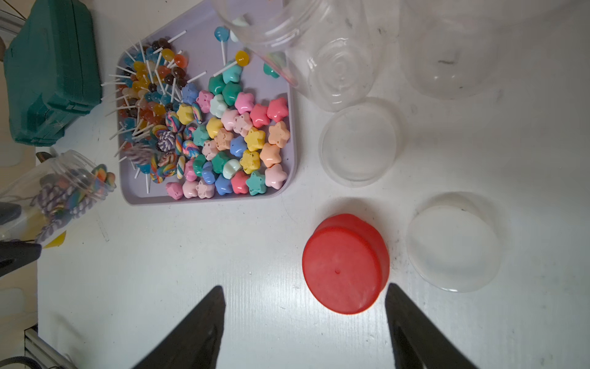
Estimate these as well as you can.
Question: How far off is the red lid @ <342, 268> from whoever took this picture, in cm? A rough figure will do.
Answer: It's about 16 centimeters away.

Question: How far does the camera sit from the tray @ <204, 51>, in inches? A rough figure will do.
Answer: It's 10 inches away.

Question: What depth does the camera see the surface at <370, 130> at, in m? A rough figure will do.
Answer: It's 0.18 meters away.

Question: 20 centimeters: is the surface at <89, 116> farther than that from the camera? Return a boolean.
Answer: true

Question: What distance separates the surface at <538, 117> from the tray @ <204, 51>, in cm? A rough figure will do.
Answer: approx 32 centimeters

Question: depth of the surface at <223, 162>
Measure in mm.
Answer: 230 millimeters from the camera.

